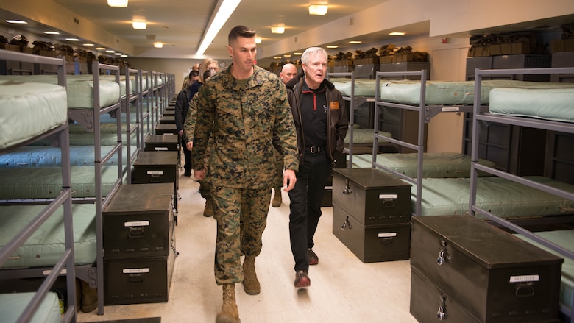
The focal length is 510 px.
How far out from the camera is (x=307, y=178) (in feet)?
14.3

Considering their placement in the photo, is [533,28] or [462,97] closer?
[462,97]

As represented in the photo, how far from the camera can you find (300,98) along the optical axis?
4320 millimetres

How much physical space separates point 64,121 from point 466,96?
4.00 m

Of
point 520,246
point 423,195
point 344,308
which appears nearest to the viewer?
point 520,246

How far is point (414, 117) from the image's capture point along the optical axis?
1002 cm

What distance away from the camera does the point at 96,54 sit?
21.8 m

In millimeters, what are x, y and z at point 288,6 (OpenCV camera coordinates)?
(24, -3410, 11195)

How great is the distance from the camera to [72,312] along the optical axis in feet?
9.64

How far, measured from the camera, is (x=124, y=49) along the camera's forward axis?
80.0ft

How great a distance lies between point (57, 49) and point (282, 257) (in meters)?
10.0

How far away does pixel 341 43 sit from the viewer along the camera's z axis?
46.5 ft

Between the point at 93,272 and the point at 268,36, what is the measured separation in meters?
16.2

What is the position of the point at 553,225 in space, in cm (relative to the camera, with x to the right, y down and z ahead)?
(275, 66, 527)

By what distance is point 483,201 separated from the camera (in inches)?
190

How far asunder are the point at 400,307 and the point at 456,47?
6.98 m

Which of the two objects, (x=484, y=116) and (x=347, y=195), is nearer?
(x=484, y=116)

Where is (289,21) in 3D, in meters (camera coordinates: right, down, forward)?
(0.07, -3.85, 14.05)

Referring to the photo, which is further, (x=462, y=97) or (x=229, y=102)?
(x=462, y=97)

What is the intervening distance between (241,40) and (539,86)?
9.31ft

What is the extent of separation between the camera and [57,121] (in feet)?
8.74

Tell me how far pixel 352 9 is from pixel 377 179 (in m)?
7.17

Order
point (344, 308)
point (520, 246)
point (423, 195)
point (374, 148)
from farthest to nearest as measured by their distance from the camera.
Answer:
1. point (374, 148)
2. point (423, 195)
3. point (344, 308)
4. point (520, 246)
